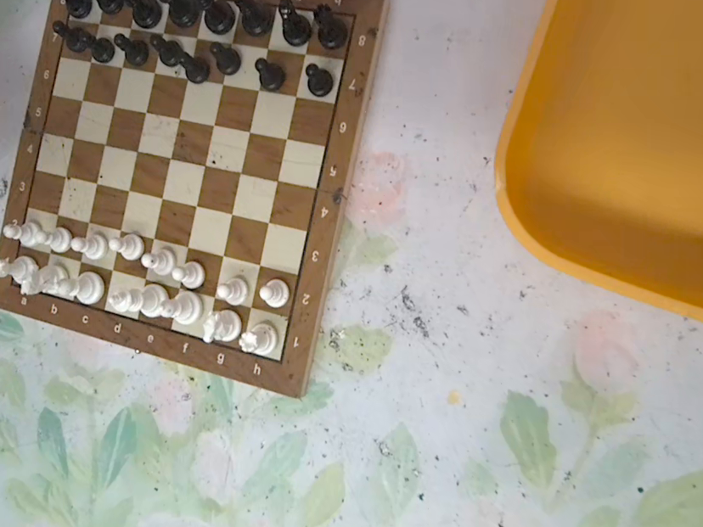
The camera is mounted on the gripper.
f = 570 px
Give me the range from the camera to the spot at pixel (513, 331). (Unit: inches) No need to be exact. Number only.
13

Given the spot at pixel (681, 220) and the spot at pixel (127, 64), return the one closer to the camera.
spot at pixel (681, 220)

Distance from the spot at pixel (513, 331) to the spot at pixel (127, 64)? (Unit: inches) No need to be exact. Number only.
12

